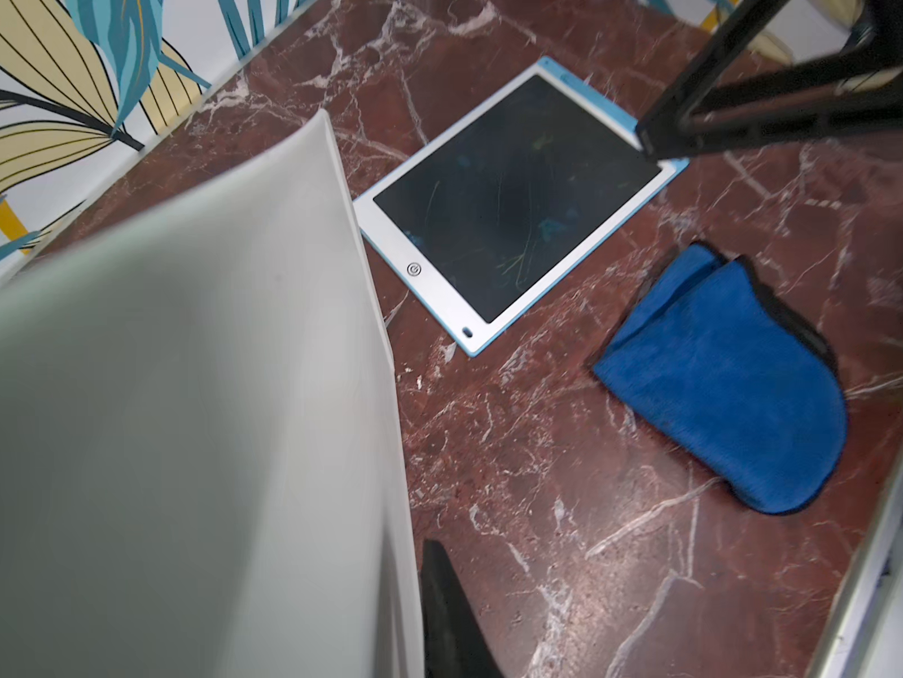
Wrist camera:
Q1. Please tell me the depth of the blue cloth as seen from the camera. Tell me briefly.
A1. About 29.4 cm.

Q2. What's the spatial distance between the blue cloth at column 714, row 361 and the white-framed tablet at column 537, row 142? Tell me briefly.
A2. Straight line: 24.7 cm.

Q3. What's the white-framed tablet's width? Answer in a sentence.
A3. That'd be about 18.9 cm.

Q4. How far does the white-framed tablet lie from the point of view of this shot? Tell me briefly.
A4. Roughly 39.0 cm.

